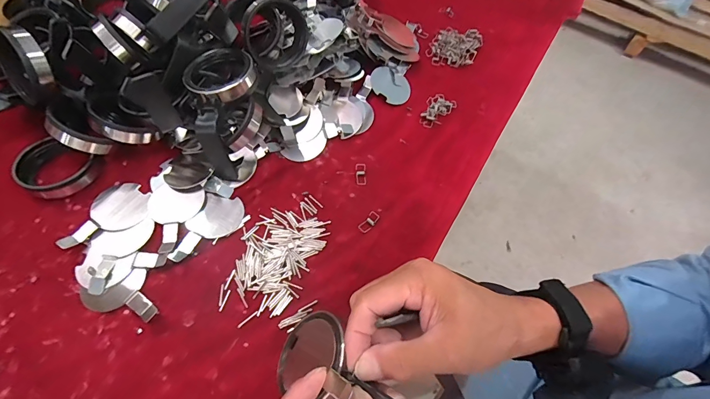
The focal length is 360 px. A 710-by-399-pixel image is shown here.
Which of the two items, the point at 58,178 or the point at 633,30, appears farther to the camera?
the point at 633,30

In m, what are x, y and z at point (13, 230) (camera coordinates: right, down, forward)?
(-0.333, 0.031, 0.350)

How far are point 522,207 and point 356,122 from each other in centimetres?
101.0

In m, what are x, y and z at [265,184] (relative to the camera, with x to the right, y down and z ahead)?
(-0.097, -0.017, 0.390)

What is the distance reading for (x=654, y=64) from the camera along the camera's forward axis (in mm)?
1639

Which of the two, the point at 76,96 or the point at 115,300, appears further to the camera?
the point at 76,96

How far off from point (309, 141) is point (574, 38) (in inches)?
70.57

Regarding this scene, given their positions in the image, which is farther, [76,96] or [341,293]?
[76,96]

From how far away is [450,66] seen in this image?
497mm

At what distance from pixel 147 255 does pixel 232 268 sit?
79 millimetres

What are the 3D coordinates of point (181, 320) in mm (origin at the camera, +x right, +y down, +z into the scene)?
(-153, 107, 317)

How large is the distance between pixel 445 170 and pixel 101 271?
1.181ft

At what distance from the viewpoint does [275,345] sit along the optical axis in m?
0.311

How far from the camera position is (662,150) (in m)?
1.393

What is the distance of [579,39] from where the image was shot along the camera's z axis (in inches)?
66.06

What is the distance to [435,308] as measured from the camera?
23.7 centimetres

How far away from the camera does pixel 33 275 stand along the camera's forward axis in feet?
1.083

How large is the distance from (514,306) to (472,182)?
0.181 m

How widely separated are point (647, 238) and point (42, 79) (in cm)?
153.6

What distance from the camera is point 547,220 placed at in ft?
3.988

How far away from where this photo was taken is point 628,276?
297 millimetres

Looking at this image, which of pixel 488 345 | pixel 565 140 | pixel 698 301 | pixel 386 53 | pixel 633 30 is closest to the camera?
pixel 488 345

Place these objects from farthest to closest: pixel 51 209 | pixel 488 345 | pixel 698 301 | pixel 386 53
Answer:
1. pixel 386 53
2. pixel 51 209
3. pixel 698 301
4. pixel 488 345
